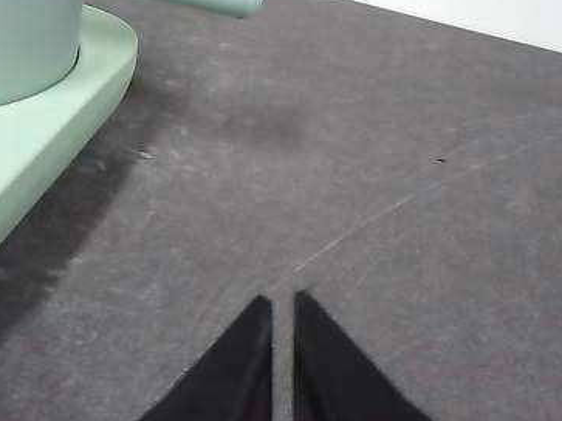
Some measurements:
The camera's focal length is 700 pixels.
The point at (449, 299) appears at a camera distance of 13.6 in.
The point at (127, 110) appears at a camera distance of 16.8 in.
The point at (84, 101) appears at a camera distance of 12.5 in.
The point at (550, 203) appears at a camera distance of 17.4 in.
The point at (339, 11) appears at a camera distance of 26.1 in.
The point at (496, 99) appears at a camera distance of 22.2 in.
